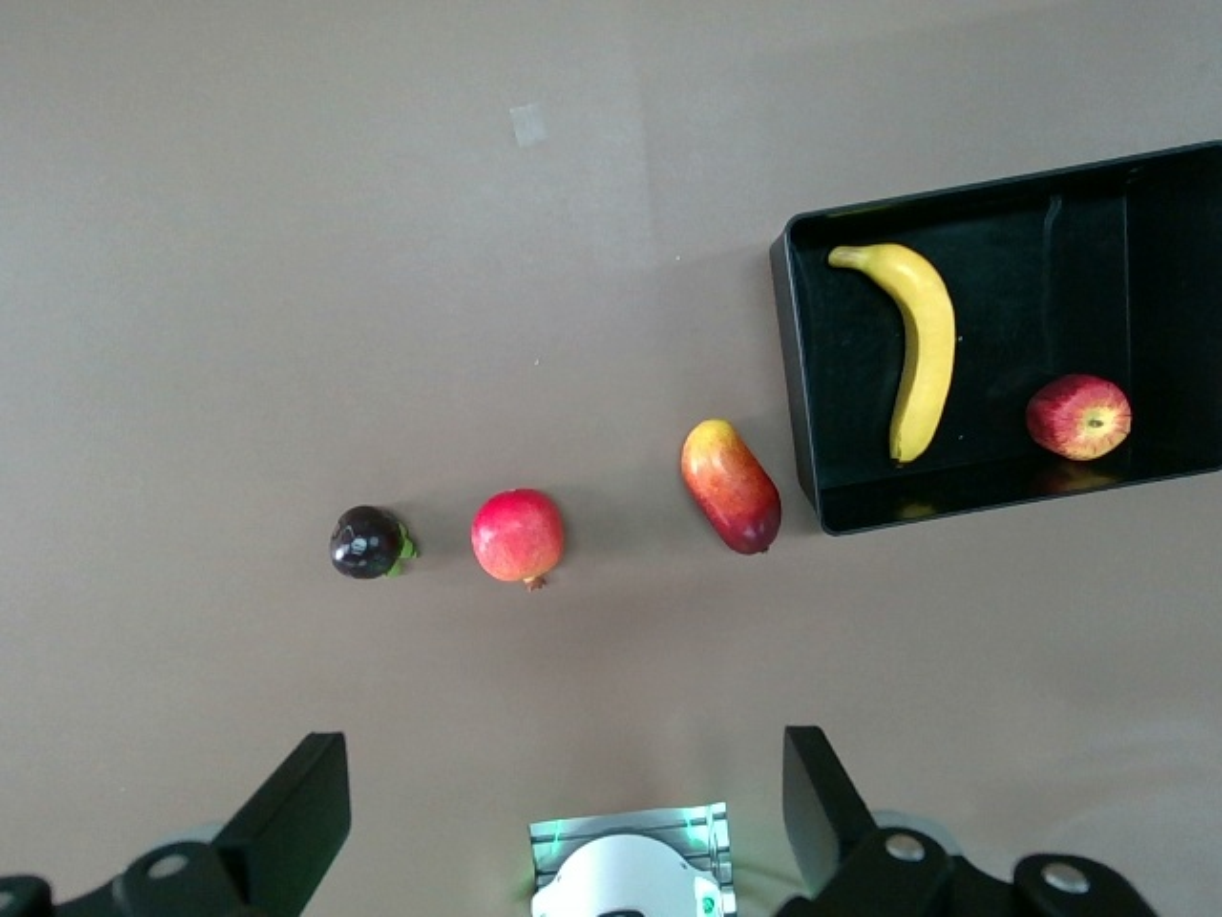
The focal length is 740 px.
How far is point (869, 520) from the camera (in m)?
0.573
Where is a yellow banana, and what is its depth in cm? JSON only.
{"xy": [892, 266], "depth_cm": 59.4}
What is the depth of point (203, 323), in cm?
62.8
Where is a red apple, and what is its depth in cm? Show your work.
Location: (1079, 415)
Opposite edges: (1078, 375), (1078, 459)
Apparent size = 459 - 375 = 84 px
Actual size: about 7.0 cm
Distance = focal length * actual size / apparent size = 740 * 7.0 / 84 = 61.7 cm
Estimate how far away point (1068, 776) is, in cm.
72.8
